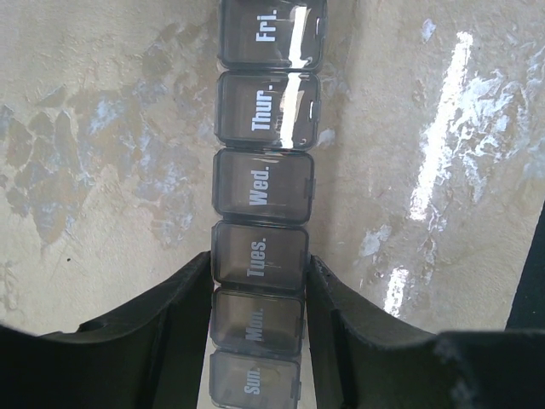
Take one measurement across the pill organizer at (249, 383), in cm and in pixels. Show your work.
Actual span ≈ 3.9 cm
Opposite edges: (210, 378), (300, 384)
Apparent span = √((300 - 210)² + (384 - 378)²) = 90 px
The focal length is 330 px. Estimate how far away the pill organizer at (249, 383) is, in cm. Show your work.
Distance = focal length · actual span / apparent span = 330 · 3.9 / 90 = 14.3 cm
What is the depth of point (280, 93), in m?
0.12
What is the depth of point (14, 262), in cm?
21.5
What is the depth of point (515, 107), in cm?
15.5
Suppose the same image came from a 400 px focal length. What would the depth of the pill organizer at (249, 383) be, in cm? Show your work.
Distance = focal length · actual span / apparent span = 400 · 3.9 / 90 = 17.3 cm
